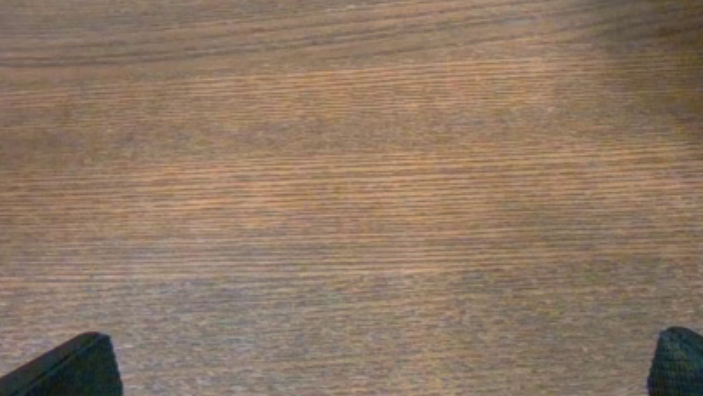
<question>whats closer to the camera point (438, 16) or point (611, 110)</question>
<answer>Point (611, 110)</answer>
<question>What's the camera depth reading for point (171, 297)?</question>
<answer>214 millimetres</answer>
<question>How far into the scene is point (498, 34), counting from the camera?</question>
<answer>248 millimetres</answer>
<question>From this vantage point, how far off is point (67, 25)?</question>
<answer>288 millimetres</answer>
<question>Estimate the true distance between point (171, 297) and point (442, 381).</question>
<answer>102 millimetres</answer>
<question>Find the distance between point (442, 381) and the camera.</question>
<answer>187 millimetres</answer>
<question>So is point (72, 152) further from the camera than 180 millimetres, would you say?</question>
<answer>Yes</answer>
<question>need distance point (498, 34) to point (67, 25)</question>
<answer>213 millimetres</answer>
